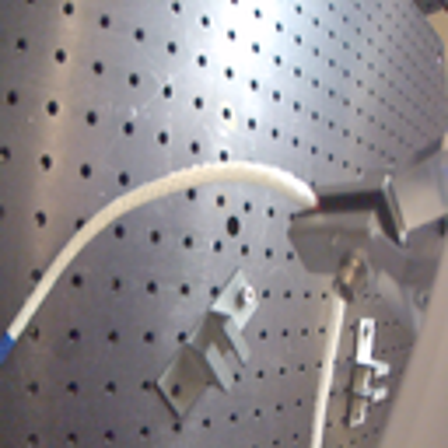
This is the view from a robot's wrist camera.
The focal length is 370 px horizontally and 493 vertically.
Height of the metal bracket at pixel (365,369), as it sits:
2.7 centimetres
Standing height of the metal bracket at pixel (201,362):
2.8 centimetres
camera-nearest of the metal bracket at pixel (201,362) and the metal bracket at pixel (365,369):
the metal bracket at pixel (201,362)
